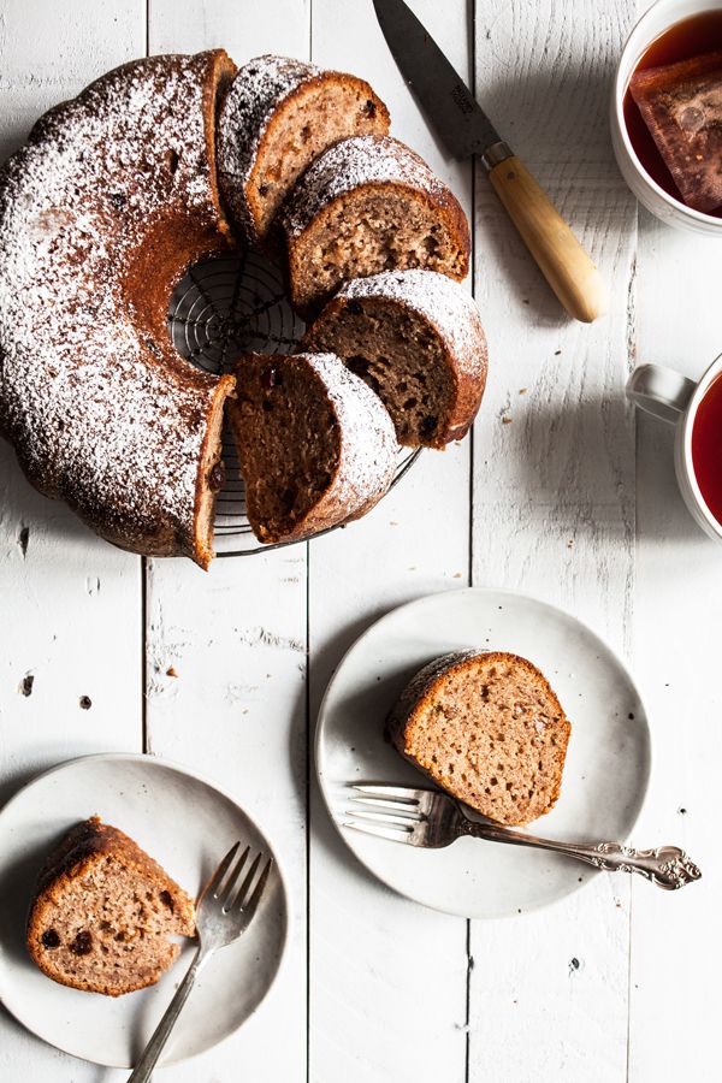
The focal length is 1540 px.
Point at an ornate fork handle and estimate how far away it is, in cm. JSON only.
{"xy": [603, 856], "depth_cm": 74.5}
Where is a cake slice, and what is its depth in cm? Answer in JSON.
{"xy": [307, 443], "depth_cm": 68.1}
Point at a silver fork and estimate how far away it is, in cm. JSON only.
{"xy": [454, 824], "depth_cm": 74.5}
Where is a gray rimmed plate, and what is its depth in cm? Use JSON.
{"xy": [586, 764], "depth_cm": 76.4}
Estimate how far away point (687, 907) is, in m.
0.781
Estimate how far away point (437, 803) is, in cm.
74.7
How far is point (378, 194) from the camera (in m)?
0.678
